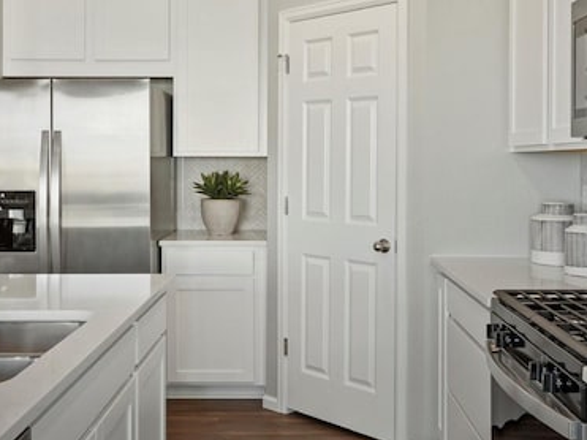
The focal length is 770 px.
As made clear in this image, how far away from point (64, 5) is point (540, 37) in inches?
110

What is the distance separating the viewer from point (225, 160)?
15.9 ft

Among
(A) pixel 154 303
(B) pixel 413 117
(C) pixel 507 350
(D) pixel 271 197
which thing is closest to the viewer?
(C) pixel 507 350

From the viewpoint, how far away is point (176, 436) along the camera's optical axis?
3.77 meters

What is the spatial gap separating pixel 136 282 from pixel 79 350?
0.94 meters

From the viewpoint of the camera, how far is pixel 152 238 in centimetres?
412

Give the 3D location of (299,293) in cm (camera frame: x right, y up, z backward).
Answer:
(3, -37, -397)

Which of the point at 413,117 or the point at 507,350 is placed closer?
the point at 507,350

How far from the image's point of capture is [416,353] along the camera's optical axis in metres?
3.46

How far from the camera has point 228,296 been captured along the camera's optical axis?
4.30m

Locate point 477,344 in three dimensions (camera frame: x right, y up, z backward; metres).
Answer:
(0.63, -0.42, -2.68)

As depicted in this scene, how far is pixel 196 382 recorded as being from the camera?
4.33 m

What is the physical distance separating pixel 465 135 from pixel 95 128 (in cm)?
193

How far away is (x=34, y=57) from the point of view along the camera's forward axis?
442cm

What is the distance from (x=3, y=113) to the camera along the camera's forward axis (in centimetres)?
406

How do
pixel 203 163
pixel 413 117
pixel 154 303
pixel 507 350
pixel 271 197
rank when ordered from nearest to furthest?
1. pixel 507 350
2. pixel 154 303
3. pixel 413 117
4. pixel 271 197
5. pixel 203 163

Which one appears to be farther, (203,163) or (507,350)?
(203,163)

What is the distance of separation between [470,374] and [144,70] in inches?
103

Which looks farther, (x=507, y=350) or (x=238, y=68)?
(x=238, y=68)

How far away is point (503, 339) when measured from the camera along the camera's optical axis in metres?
2.17

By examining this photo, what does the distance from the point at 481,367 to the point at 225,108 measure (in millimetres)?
2342

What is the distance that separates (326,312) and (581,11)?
203 cm

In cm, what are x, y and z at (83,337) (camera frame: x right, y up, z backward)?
(-51, -29, -190)
